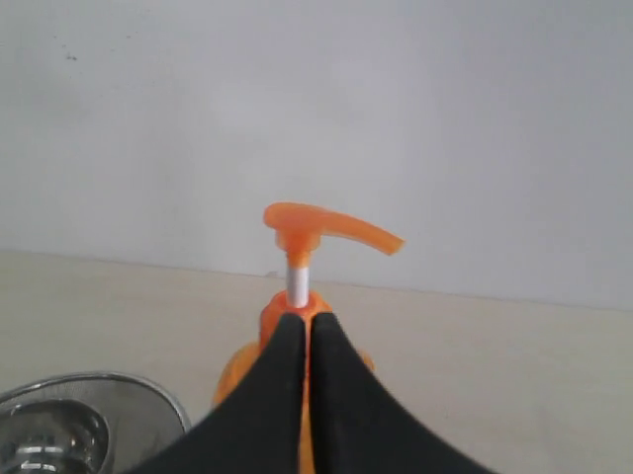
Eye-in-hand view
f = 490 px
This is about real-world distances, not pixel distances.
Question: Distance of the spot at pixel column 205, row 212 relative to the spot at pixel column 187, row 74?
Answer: 19.5 cm.

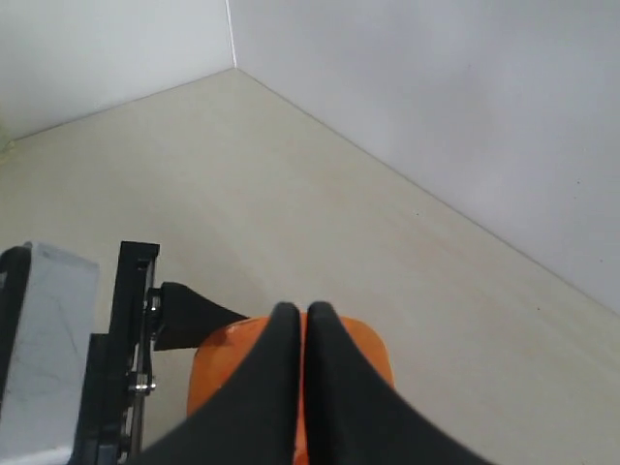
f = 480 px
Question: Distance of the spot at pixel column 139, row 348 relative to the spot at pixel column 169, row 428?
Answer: 12.5 cm.

